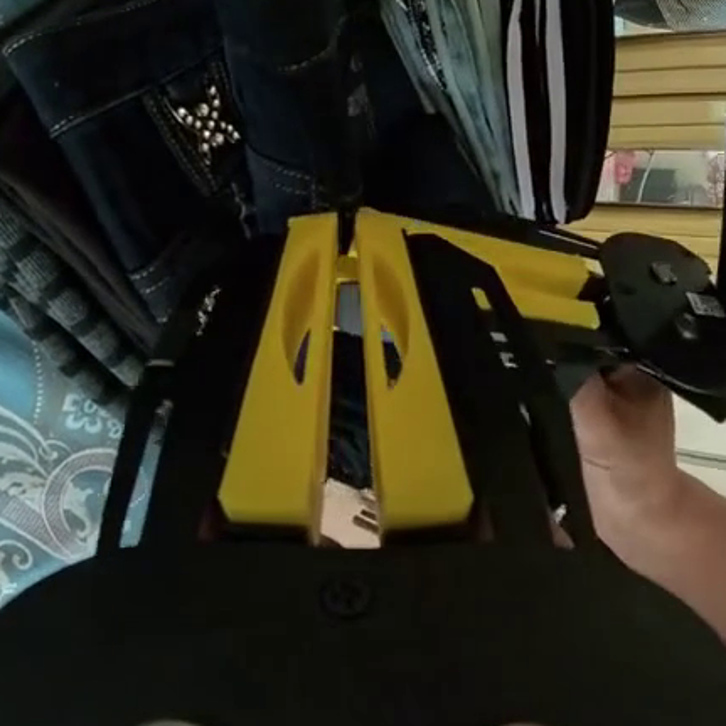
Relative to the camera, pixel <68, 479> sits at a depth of 475 mm.
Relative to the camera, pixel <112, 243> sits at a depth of 253 mm.
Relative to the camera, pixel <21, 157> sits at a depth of 205 mm.
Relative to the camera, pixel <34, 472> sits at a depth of 441 mm.
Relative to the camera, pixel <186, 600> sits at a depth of 55 mm.
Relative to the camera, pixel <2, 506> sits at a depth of 421 mm.
